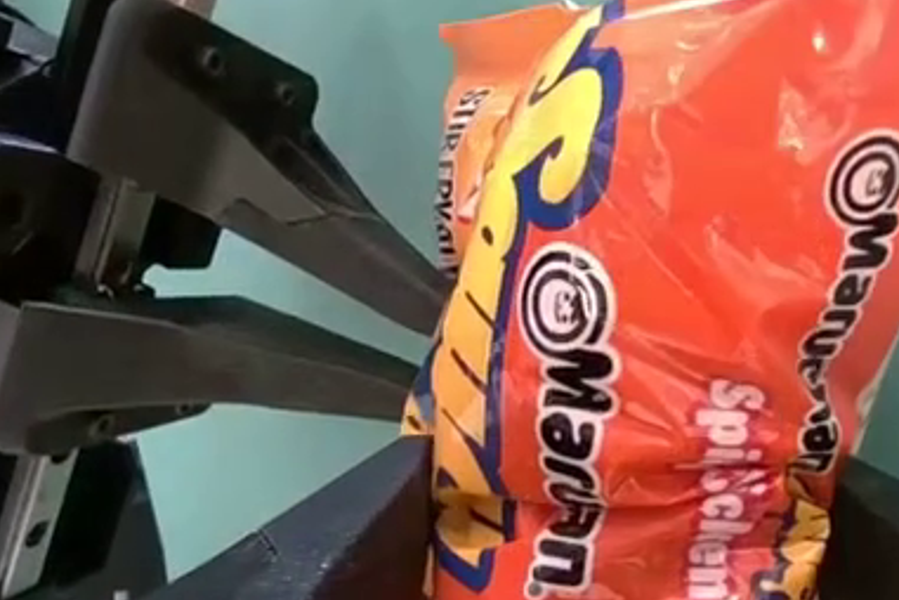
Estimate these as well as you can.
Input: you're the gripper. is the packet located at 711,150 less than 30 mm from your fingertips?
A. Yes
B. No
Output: B. No
